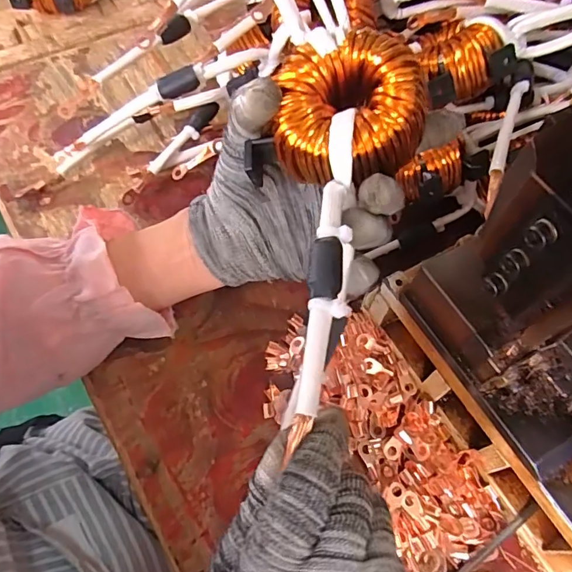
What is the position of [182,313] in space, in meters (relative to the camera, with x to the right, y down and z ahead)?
(-0.080, 0.022, 0.366)

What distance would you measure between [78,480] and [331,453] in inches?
11.56

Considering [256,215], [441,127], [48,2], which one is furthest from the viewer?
[48,2]

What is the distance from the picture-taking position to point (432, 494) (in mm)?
304

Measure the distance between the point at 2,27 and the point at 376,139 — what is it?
0.502 meters

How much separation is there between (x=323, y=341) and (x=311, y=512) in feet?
0.207

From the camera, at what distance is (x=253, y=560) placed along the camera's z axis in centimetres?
15.0

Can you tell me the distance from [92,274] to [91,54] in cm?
32.8

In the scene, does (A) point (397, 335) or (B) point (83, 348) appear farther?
(A) point (397, 335)

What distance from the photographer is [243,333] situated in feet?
1.188

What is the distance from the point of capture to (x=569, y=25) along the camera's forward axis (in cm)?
33.6

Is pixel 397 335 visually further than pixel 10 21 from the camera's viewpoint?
No

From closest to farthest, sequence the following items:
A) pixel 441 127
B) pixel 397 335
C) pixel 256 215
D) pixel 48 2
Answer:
pixel 441 127 → pixel 256 215 → pixel 397 335 → pixel 48 2

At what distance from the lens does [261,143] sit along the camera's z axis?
24.9cm

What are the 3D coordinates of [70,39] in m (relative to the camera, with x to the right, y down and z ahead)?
(-0.230, -0.263, 0.512)

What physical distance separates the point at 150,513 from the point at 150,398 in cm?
7.5

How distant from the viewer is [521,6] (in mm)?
354

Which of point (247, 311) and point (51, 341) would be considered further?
point (247, 311)

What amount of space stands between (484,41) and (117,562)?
491 millimetres

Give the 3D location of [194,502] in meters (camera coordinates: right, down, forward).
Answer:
(-0.059, 0.141, 0.304)

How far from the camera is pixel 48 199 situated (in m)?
0.411

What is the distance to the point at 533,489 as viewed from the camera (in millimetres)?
267

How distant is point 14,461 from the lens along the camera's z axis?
36.9 centimetres
